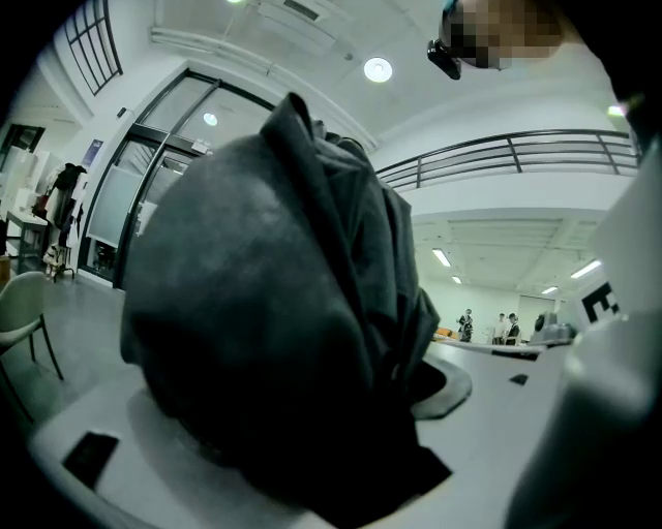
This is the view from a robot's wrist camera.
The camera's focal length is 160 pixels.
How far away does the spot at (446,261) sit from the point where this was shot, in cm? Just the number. 314.6
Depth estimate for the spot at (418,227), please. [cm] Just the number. 277.9
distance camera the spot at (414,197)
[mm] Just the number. 2057
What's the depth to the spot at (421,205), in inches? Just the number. 77.2
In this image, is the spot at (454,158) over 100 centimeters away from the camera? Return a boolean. True
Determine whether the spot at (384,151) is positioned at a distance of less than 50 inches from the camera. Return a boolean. False
